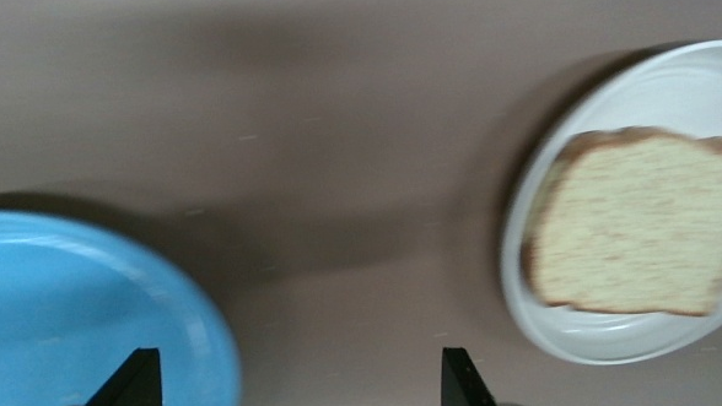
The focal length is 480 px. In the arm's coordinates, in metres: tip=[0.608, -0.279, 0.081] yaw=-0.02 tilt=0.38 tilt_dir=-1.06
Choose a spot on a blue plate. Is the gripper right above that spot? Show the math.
Blue plate: pixel (47, 301)
Spot straight below the gripper: (277, 229)
Gap right in the picture ≈ -0.114 m
Gap up in the picture ≈ -0.020 m
Picture right, in the arm's axes = (cos(yaw), sin(yaw)) = (cos(-0.02), sin(-0.02)) = (1.000, -0.020)
Picture up, in the arm's axes = (-sin(yaw), cos(yaw)) = (0.020, 1.000)
Move = gap right × picture right + gap up × picture up = -0.114 × (1.000, -0.020) + (-0.020) × (0.020, 1.000) = (-0.114, -0.018) m
New position = tip + move = (0.608, -0.279) + (-0.114, -0.018) = (0.494, -0.297) m
Distance to move = √((-0.114)² + (-0.018)²) = 0.115 m
Lined up (within 0.02 m)? 0.115 ≥ 0.02, so no
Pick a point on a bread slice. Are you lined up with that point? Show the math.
Bread slice: pixel (625, 225)
Spot straight below the gripper: (277, 229)
Gap right in the picture ≈ 0.199 m
Gap up in the picture ≈ -0.015 m
Picture right, in the arm's axes = (cos(yaw), sin(yaw)) = (cos(-0.02), sin(-0.02)) = (1.000, -0.020)
Picture up, in the arm's axes = (-sin(yaw), cos(yaw)) = (0.020, 1.000)
Move = gap right × picture right + gap up × picture up = 0.199 × (1.000, -0.020) + (-0.015) × (0.020, 1.000) = (0.199, -0.019) m
New position = tip + move = (0.608, -0.279) + (0.199, -0.019) = (0.807, -0.298) m
Distance to move = √(0.199² + (-0.019)²) = 0.200 m
Lined up (within 0.02 m)? 0.200 ≥ 0.02, so no
